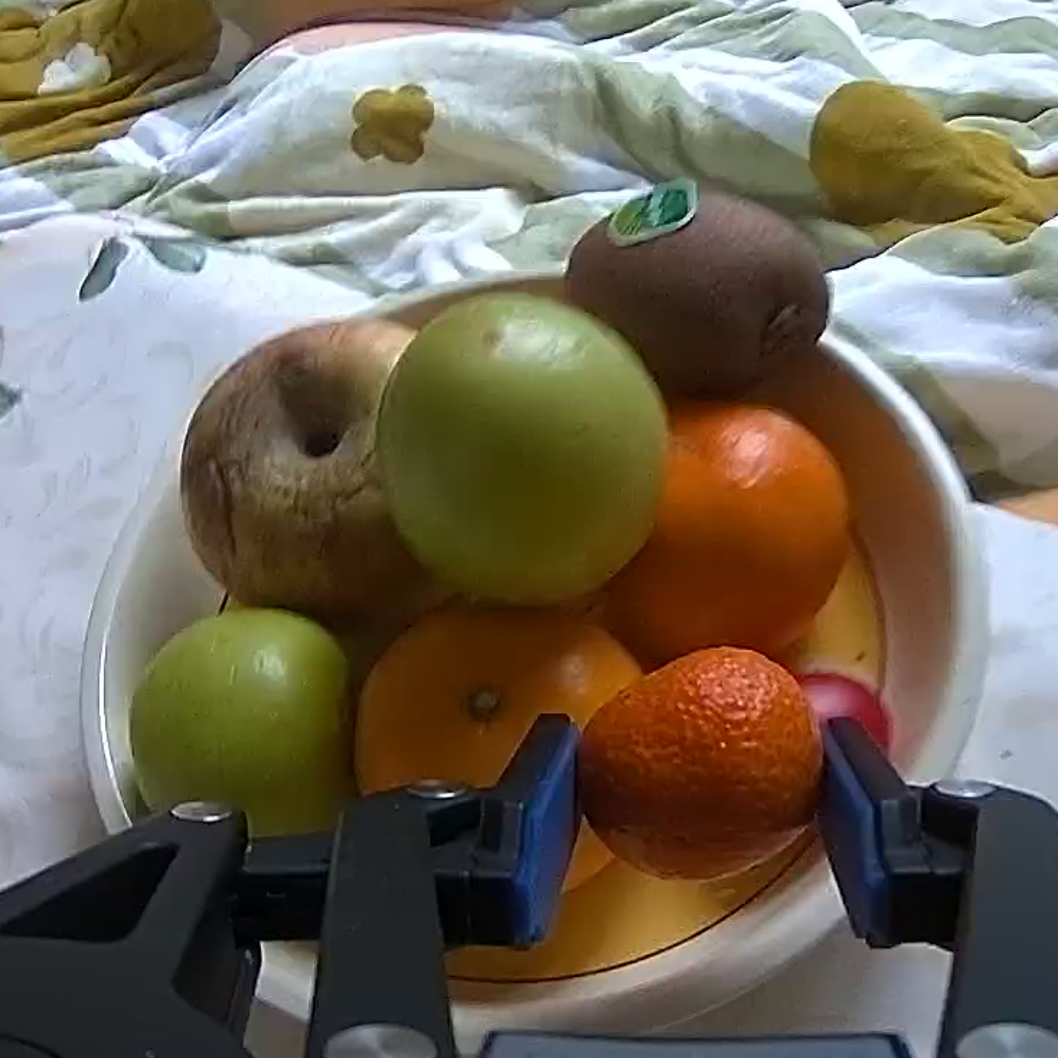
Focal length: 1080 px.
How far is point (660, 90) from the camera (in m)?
0.67
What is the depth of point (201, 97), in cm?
83.2
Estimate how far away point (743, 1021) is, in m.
0.19
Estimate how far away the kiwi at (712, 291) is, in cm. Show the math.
Physical size ~ 4.9 cm
Edge pixels: (625, 206), (786, 363)
Size in pixels = sqrt((786 - 625)**2 + (363 - 206)**2) = 225 px
Distance from the camera = focal length * physical size / size in pixels = 1080 * 4.9 / 225 = 23.5 cm
